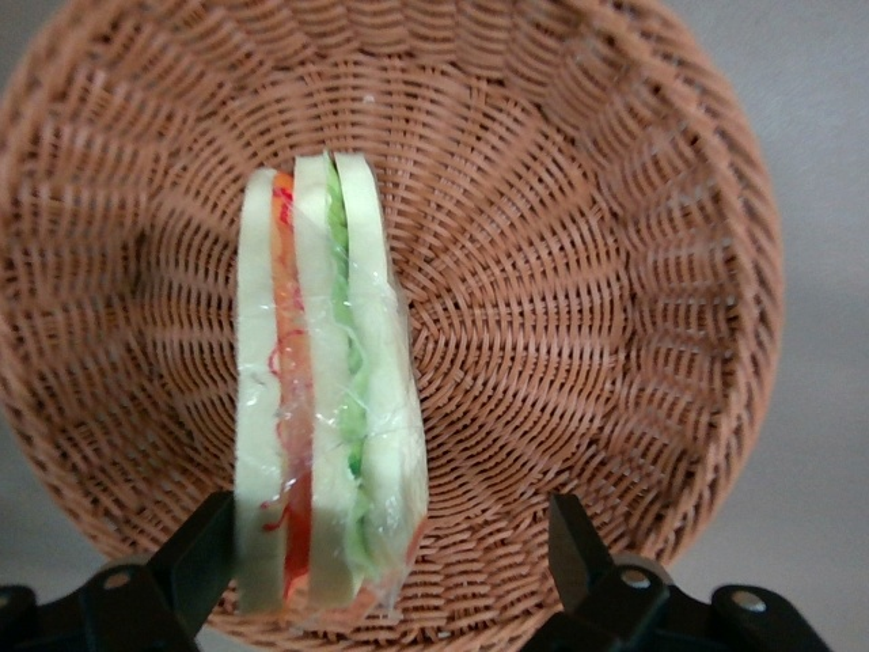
I'm curious how wide the sandwich is.
A: 5.2 cm
B: 1.2 cm
C: 2.5 cm
A
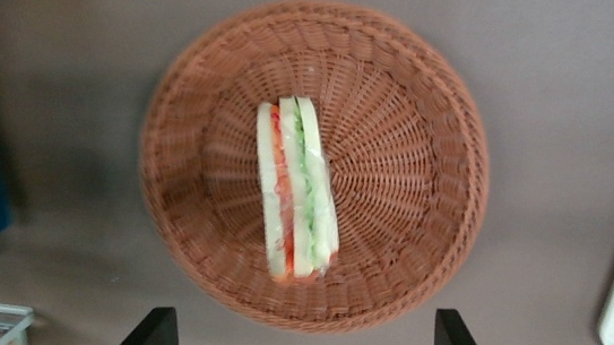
I'm curious how wide the basket is.
A: 28.9 cm
B: 18.7 cm
A
